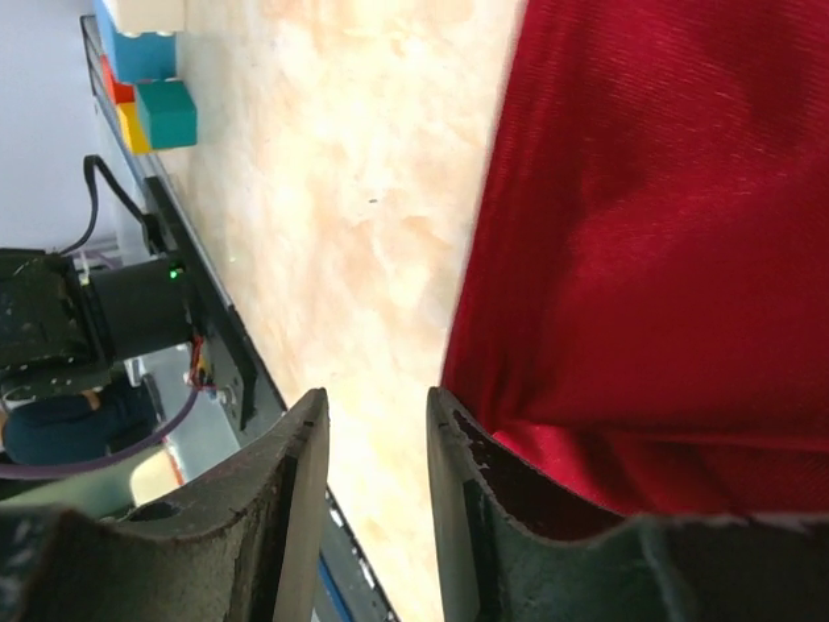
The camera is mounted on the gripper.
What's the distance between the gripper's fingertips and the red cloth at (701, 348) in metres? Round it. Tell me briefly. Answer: From the fingertips, the distance to the red cloth at (701, 348) comes to 0.08 metres.
